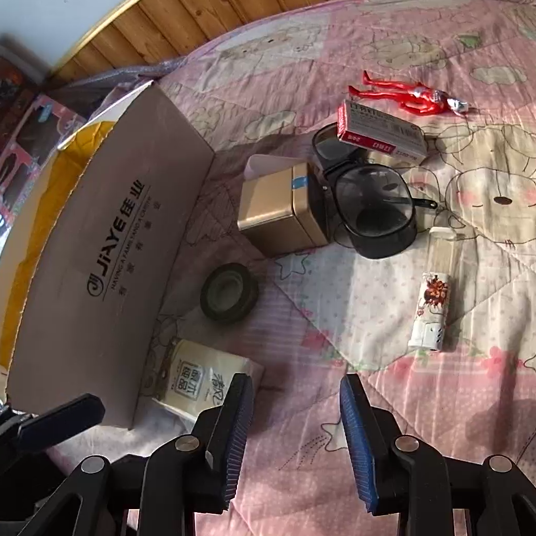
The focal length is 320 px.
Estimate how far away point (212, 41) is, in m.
0.511
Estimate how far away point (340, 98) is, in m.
0.285
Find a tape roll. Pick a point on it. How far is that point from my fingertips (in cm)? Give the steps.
Where the fingertips would meet: pixel (295, 388), depth ≈ 12.9 cm
Tape roll: pixel (228, 297), depth ≈ 24.4 cm
Forward = object depth - fingertip depth = 24.4 - 12.9 = 11.5 cm
Right of the fingertips ≈ -5.0 cm
Down from the fingertips ≈ -3.9 cm
Straight-line distance = √(forward² + right² + down²) = √(11.5² + (-5.0)² + (-3.9)²) = 13.1 cm
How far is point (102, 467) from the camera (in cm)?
6.5
